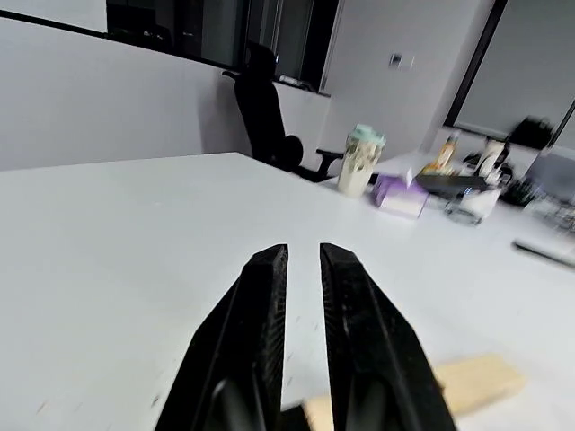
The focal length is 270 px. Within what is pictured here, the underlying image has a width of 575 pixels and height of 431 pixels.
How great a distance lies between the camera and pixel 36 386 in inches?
6.55

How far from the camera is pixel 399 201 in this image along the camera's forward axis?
0.608 metres

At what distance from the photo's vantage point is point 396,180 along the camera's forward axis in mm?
649

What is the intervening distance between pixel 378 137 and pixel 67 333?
603 millimetres

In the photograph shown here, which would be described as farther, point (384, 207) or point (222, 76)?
point (222, 76)

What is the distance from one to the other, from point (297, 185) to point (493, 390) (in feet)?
1.649

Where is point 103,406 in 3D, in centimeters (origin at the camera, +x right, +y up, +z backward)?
(-11.9, -10.6, -16.8)

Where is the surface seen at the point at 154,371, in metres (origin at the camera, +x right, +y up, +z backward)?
(-0.102, -0.098, -0.194)

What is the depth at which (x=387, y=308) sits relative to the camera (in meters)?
0.065

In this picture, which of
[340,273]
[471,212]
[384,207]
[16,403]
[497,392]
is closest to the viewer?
[340,273]

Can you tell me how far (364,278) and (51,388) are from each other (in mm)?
213

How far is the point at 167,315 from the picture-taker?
0.237 meters

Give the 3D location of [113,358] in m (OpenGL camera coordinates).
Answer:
(-0.131, -0.089, -0.194)

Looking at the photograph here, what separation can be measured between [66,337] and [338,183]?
0.583m

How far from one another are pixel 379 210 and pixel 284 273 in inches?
22.60

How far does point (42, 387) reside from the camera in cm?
16.7

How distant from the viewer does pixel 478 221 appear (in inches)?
29.45

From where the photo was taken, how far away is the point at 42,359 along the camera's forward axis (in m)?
0.181

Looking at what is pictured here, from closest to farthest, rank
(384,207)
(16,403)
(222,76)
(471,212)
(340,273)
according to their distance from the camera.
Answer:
1. (340,273)
2. (16,403)
3. (384,207)
4. (471,212)
5. (222,76)

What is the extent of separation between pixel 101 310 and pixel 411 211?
582 mm

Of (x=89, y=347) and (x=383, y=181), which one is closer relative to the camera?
(x=89, y=347)

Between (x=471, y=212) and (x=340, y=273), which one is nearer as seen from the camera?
(x=340, y=273)

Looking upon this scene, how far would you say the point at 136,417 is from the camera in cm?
16.7
